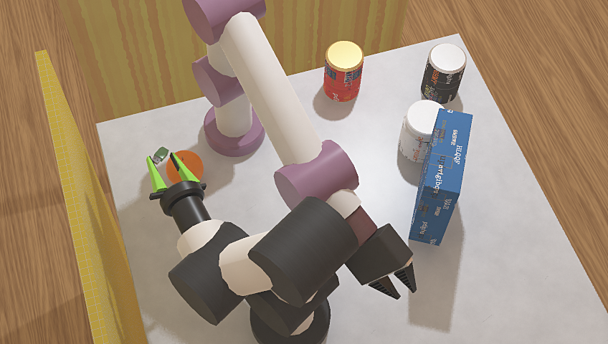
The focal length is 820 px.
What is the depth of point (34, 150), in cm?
239.5
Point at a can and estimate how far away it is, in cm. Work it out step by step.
Pixel: (343, 71)
Edges: (339, 101), (346, 41)
Size in pixels = √((346 - 339)² + (101 - 41)²) = 60 px
Physical size ≈ 12.3 cm
Distance = focal length · physical size / size in pixels = 820 · 12.3 / 60 = 168.1 cm
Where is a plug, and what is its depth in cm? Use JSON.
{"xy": [160, 155], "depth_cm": 131.7}
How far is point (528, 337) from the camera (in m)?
1.407
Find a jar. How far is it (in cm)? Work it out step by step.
Pixel: (418, 129)
Edges: (406, 157), (428, 100)
Size in pixels = √((428 - 406)² + (157 - 100)²) = 61 px
Physical size ≈ 11.7 cm
Distance = focal length · physical size / size in pixels = 820 · 11.7 / 61 = 157.3 cm
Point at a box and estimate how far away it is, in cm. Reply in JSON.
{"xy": [441, 176], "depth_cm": 133.0}
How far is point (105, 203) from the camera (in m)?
1.800
